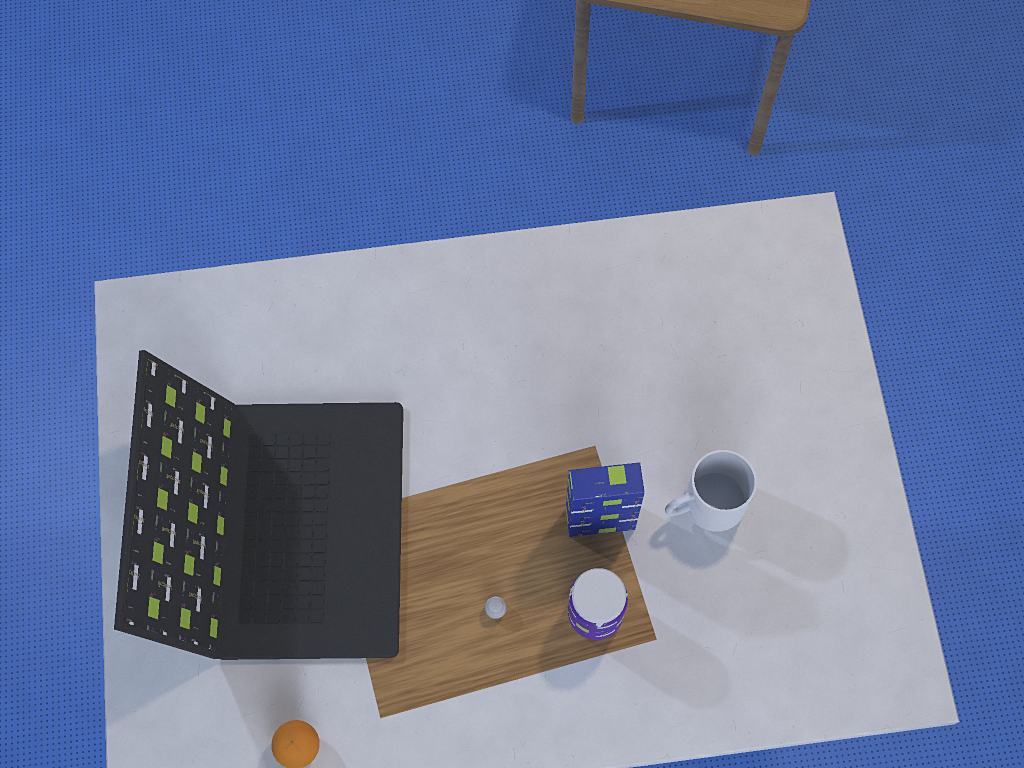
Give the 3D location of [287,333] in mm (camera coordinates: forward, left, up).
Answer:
(2037, 321, 72)

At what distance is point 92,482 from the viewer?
277.1cm

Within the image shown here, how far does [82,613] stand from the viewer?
267.9 centimetres

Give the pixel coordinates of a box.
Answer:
[604, 499]

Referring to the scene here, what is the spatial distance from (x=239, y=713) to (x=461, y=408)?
50.5cm

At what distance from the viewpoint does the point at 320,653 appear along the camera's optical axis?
186.1cm

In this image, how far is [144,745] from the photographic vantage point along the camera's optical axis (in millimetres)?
1834

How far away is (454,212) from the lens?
296.9 centimetres

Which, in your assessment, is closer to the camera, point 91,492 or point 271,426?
point 271,426

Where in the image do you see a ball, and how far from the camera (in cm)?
(495, 607), 186.2 cm

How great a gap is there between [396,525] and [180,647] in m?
0.324

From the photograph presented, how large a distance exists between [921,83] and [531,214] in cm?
89.5

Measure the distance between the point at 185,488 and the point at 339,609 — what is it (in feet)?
0.841

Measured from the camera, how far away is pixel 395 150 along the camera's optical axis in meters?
3.024

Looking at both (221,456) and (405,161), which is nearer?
(221,456)

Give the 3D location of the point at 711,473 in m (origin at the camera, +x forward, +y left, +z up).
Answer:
(1.949, -0.273, -0.122)

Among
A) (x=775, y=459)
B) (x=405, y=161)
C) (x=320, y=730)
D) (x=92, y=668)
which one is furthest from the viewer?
(x=405, y=161)

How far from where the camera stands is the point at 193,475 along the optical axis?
186.3 centimetres

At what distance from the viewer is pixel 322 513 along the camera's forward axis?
192.7 cm
